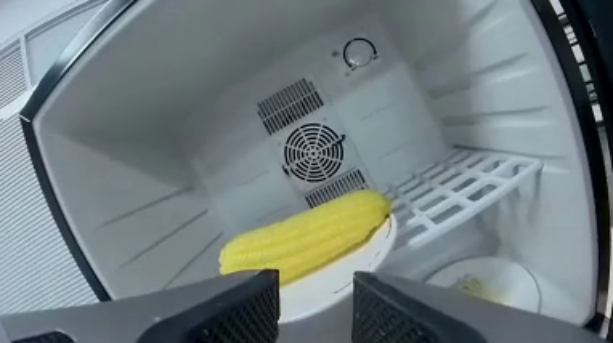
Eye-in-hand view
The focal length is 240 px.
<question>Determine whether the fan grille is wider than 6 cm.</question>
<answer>yes</answer>
